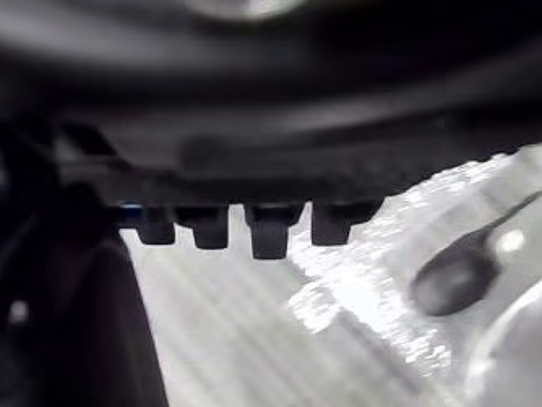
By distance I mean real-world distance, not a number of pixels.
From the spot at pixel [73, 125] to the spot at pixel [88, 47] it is 1 centimeter.
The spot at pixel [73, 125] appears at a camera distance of 5 centimeters.
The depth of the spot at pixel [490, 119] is 5 centimeters.
